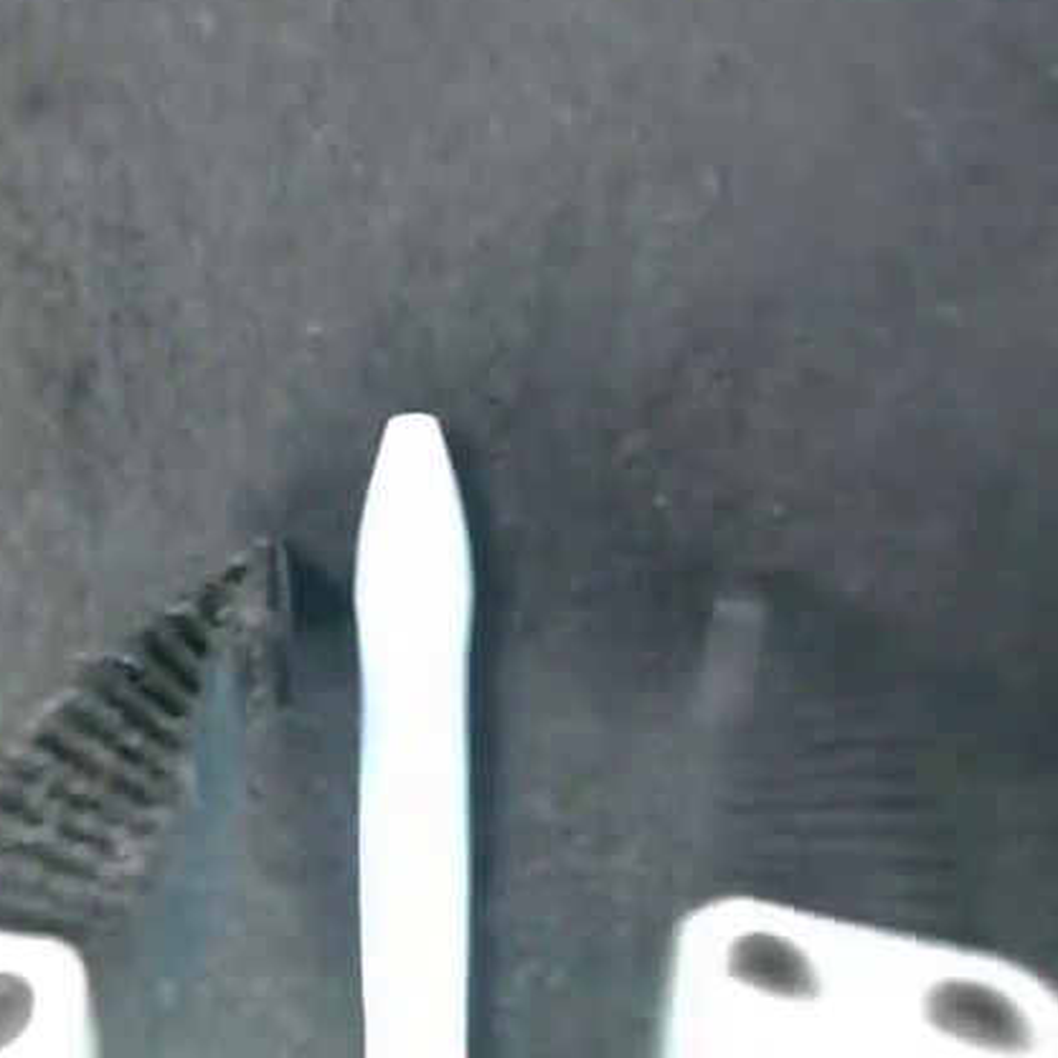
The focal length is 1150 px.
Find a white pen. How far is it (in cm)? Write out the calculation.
Location: (414, 706)
Edge pixels: (359, 735), (468, 735)
Apparent span = 468 - 359 = 109 px
Real span ≈ 1.1 cm
Distance = focal length * real span / apparent span = 1150 * 1.1 / 109 = 11.6 cm
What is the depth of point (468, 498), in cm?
11.8
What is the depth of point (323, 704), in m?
0.12
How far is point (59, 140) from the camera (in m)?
0.11
